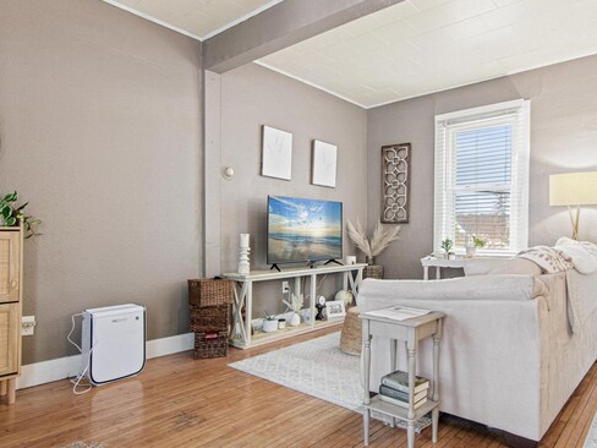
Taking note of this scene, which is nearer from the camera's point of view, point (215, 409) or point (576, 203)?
point (215, 409)

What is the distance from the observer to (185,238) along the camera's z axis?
148 inches

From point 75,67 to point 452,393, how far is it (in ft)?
10.9

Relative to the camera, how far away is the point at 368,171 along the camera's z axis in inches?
227

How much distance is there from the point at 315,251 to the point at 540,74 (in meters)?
3.11

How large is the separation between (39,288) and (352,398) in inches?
88.2

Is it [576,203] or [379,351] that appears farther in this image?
[576,203]

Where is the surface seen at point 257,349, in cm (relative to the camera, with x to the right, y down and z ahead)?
(-36, 112, 374)

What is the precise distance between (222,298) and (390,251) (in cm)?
275

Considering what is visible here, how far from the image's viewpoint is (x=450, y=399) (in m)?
2.09

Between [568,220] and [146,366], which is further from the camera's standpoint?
[568,220]

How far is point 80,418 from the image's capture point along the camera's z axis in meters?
2.44

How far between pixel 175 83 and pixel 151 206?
1.11 metres

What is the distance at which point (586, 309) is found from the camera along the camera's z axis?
8.30 feet

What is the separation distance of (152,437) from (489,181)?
165 inches

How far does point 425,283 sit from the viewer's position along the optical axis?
2.17 metres

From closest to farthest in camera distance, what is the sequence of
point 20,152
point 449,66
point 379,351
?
point 379,351
point 20,152
point 449,66

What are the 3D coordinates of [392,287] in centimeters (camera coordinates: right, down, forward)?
(52, 35, 224)

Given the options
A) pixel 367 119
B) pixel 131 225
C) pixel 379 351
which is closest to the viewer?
pixel 379 351

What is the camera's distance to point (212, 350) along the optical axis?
351 centimetres

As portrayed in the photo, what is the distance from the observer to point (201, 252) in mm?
3881

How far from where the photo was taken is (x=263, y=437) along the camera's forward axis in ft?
7.04

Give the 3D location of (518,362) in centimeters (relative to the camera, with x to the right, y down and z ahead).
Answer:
(103, 65, 184)
